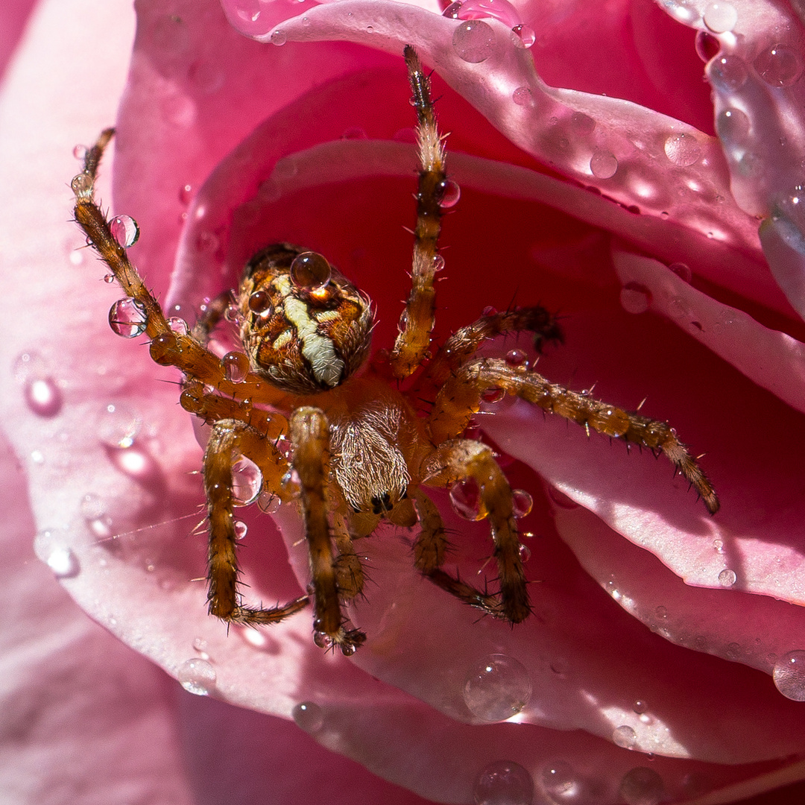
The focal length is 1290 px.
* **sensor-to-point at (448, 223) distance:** 3 centimetres
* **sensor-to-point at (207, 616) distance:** 3 centimetres
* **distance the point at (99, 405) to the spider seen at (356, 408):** 1 centimetre
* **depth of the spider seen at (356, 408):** 4 centimetres
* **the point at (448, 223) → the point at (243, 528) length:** 1 centimetre
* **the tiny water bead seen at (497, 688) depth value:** 3 centimetres
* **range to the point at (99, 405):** 3 centimetres
